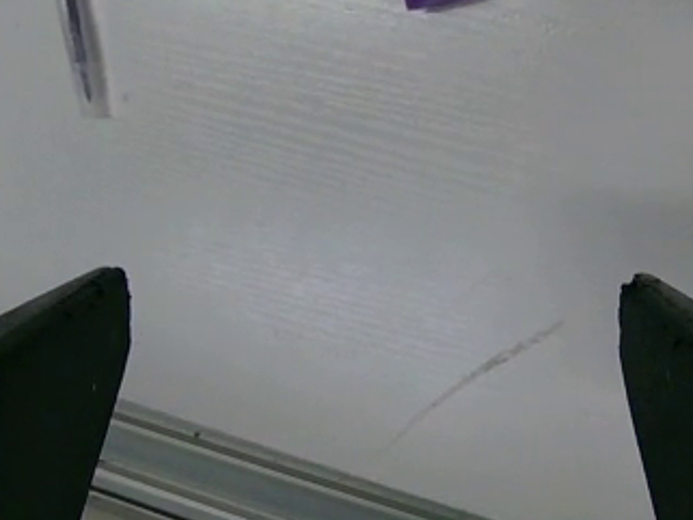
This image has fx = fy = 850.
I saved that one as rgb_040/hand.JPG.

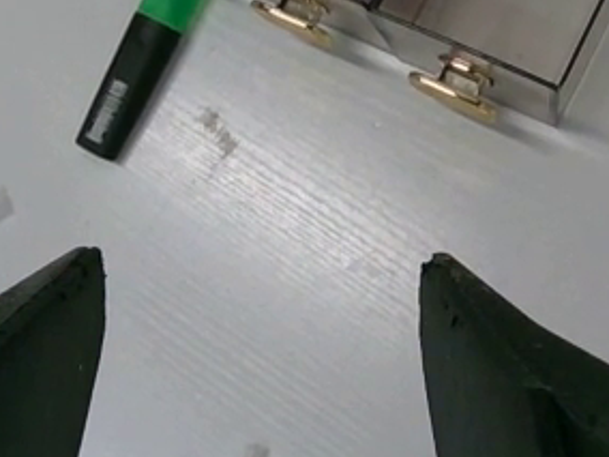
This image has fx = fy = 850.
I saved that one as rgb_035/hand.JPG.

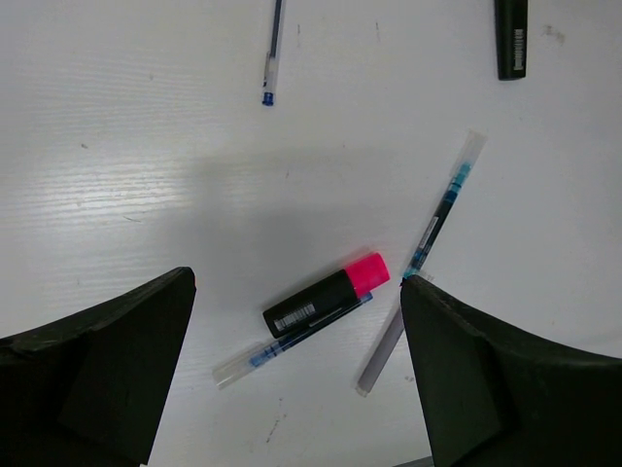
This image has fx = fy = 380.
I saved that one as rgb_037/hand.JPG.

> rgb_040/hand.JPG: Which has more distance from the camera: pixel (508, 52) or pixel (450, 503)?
pixel (450, 503)
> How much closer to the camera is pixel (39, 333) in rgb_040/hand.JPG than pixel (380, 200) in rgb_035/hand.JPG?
264 mm
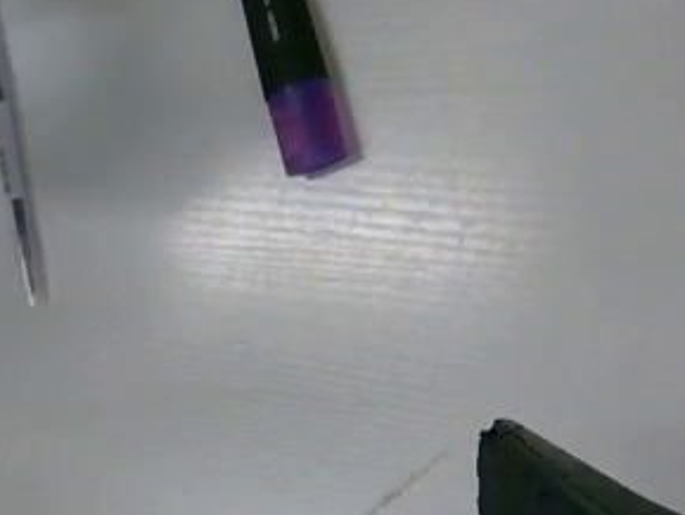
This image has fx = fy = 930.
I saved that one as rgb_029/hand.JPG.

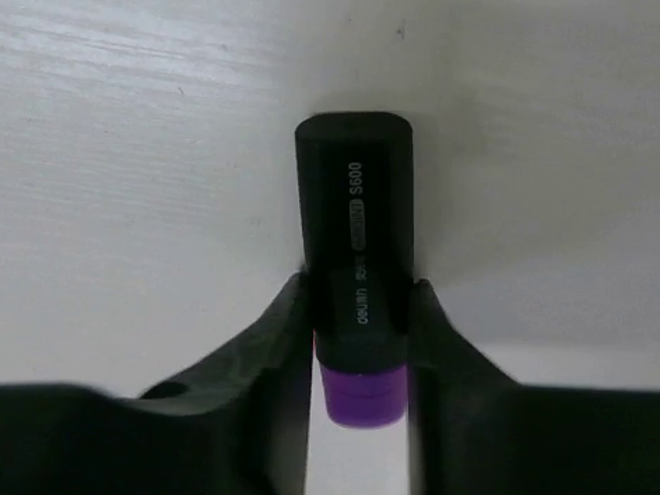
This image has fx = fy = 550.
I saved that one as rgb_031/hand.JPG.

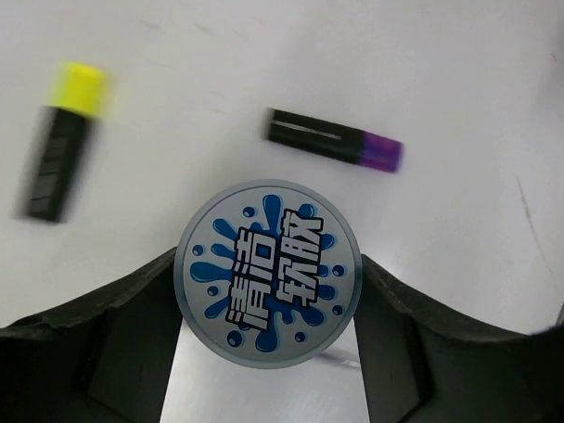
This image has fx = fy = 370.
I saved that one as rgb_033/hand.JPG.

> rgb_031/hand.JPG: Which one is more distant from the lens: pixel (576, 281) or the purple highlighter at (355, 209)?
pixel (576, 281)
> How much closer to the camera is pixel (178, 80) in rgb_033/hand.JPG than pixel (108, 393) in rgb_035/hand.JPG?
143 mm
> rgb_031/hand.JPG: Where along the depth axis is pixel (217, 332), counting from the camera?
172 mm
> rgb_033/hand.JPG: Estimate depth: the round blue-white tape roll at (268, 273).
108 mm
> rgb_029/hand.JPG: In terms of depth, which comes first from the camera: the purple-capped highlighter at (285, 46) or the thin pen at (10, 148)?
the purple-capped highlighter
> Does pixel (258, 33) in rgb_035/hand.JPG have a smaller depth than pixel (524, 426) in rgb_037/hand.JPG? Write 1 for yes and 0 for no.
0
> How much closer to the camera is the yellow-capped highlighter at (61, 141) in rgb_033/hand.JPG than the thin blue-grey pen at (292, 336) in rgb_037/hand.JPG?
72 mm
